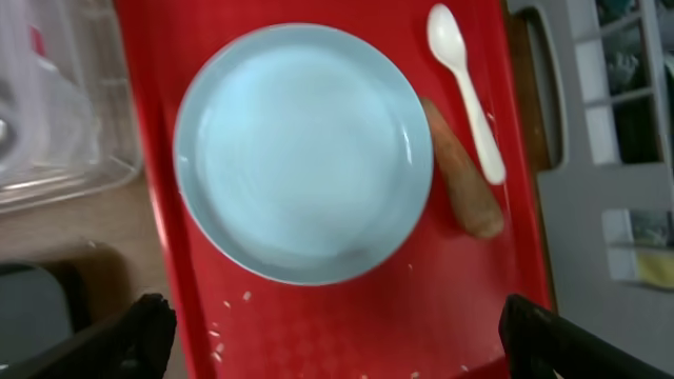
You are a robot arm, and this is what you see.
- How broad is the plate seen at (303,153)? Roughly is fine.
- 19cm
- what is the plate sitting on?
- a red tray
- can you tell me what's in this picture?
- a light blue plate, a white spoon and a brownish-orange tapered object are on a red tray with some small crumbs, with a clear plastic container to the left and a grey plastic crate or basket to the right.
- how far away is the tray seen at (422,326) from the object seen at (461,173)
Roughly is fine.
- 13cm
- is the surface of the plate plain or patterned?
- it's plain, with no printed pattern on it.
